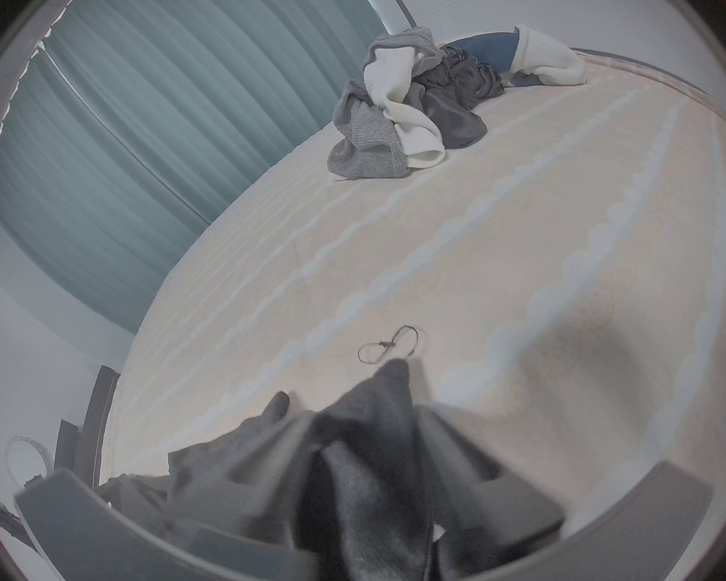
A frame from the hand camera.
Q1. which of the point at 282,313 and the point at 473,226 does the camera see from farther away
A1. point at 282,313

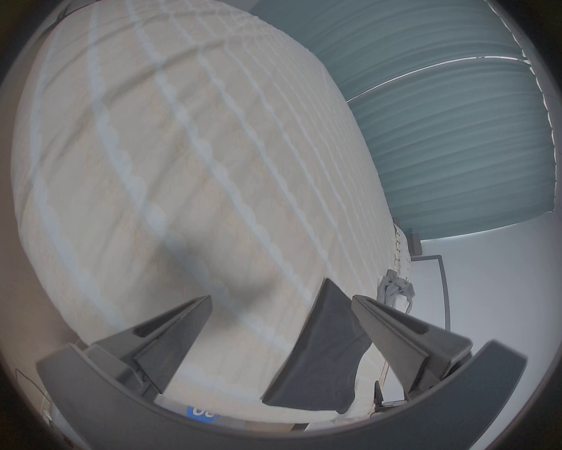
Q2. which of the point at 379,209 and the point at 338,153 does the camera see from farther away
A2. point at 379,209

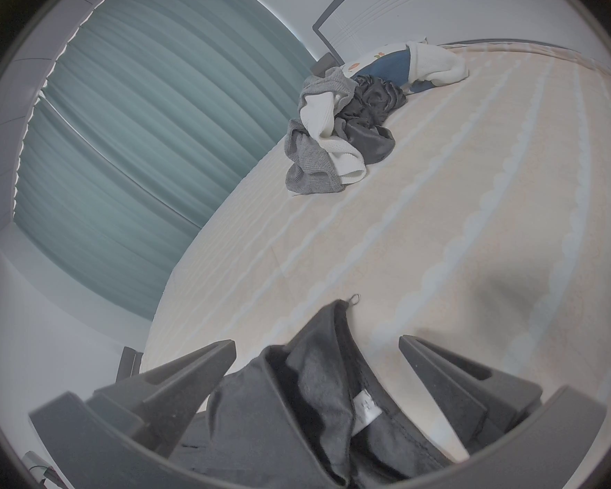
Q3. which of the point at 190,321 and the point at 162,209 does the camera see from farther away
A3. point at 162,209

